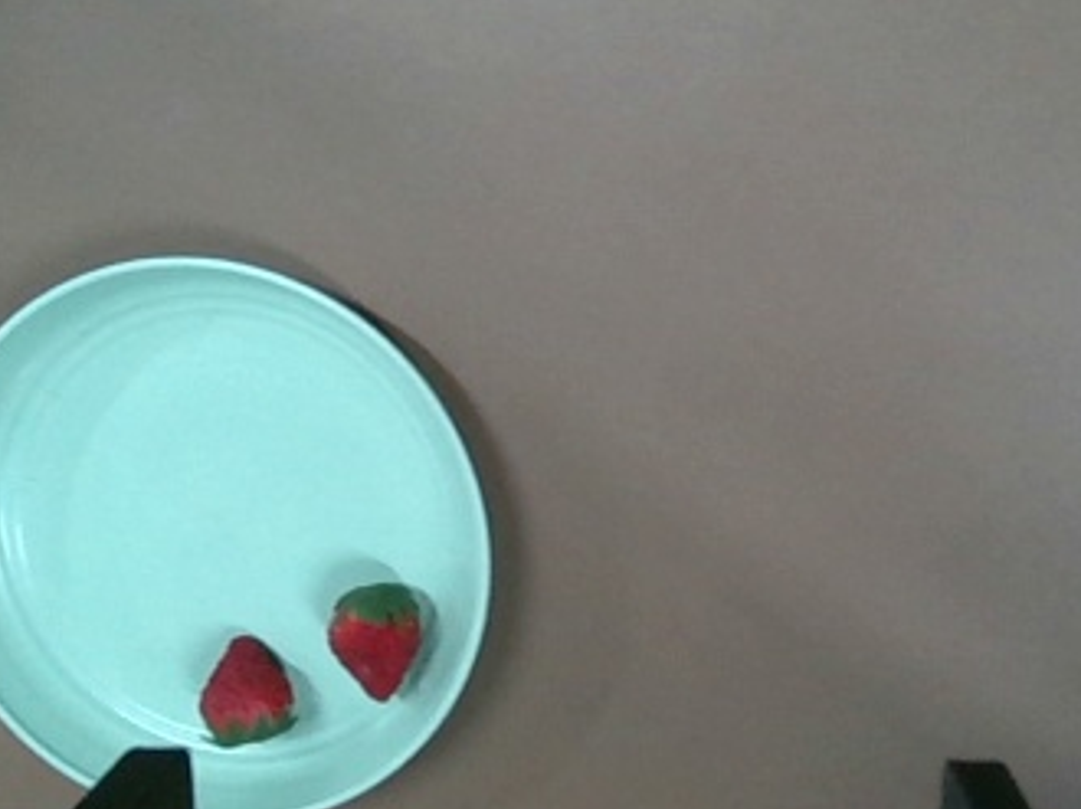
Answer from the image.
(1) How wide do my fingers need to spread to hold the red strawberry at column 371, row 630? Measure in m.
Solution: roughly 0.030 m
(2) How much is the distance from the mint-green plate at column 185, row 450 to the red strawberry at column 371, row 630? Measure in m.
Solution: roughly 0.093 m
